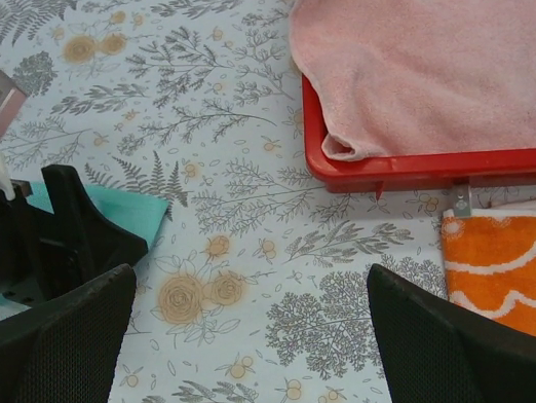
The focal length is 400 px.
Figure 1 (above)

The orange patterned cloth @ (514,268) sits 31 cm from the camera.
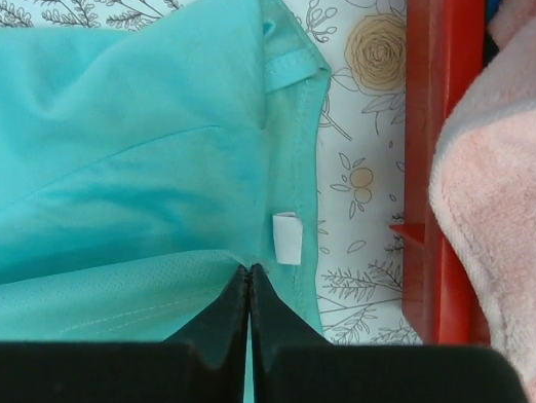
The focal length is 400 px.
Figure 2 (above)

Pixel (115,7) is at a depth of 20 cm.
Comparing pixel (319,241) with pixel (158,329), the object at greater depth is pixel (319,241).
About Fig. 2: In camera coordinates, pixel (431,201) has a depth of 14 cm.
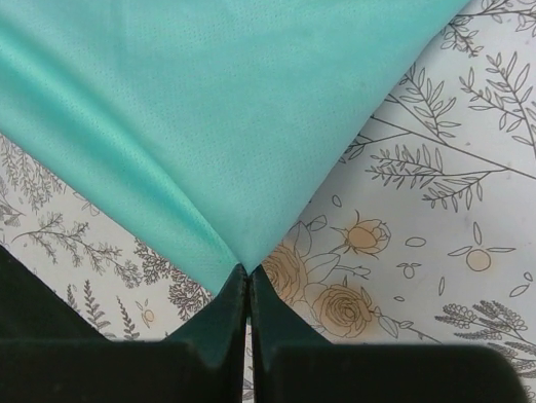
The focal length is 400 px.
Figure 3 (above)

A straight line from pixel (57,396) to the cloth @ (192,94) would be 15 cm long.
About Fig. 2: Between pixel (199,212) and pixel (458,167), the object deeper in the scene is pixel (199,212).
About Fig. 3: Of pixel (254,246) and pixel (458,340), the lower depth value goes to pixel (254,246).
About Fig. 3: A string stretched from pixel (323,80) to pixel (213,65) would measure 5 cm.
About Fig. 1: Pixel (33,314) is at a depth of 9 cm.
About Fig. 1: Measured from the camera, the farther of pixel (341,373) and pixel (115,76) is pixel (115,76).
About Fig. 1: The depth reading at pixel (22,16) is 49 cm.
